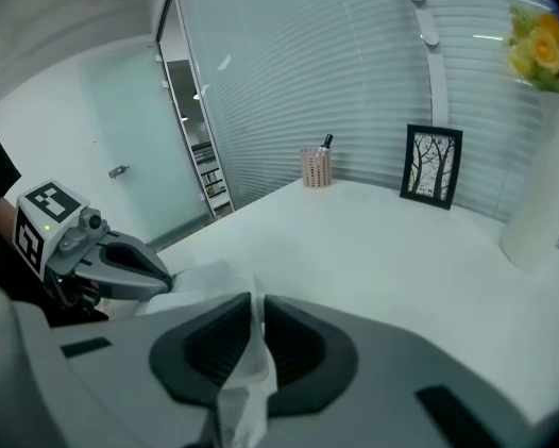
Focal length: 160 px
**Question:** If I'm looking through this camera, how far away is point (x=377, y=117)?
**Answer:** 30.5 cm.

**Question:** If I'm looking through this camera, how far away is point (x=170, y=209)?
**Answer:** 157.5 cm.

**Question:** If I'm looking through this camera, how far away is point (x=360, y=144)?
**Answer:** 37.0 cm.

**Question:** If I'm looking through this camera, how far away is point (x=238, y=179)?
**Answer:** 93.8 cm.

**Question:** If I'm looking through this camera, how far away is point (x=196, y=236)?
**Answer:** 31.3 cm.

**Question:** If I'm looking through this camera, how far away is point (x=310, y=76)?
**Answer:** 34.7 cm.

